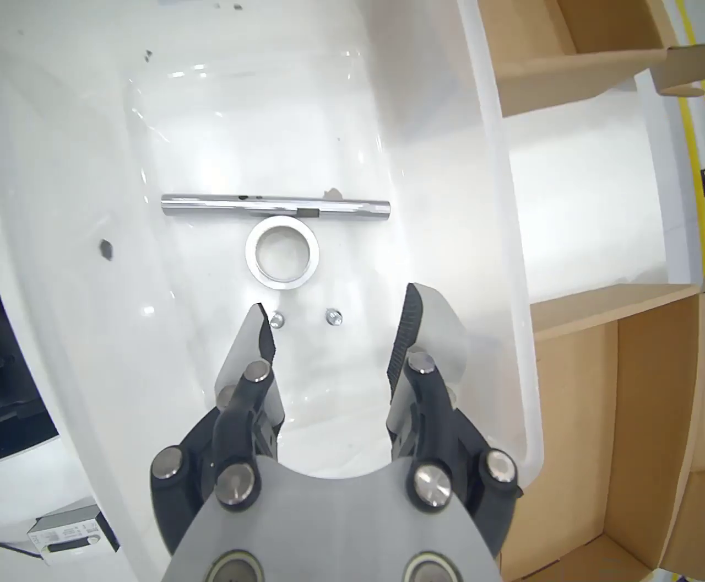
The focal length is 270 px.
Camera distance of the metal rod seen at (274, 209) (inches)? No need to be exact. 7 in
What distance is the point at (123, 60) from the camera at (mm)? 165 mm
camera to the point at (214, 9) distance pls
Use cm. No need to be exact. 18 cm
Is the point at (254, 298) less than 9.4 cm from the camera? no
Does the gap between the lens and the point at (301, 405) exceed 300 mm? no
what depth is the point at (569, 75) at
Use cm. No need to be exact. 16 cm
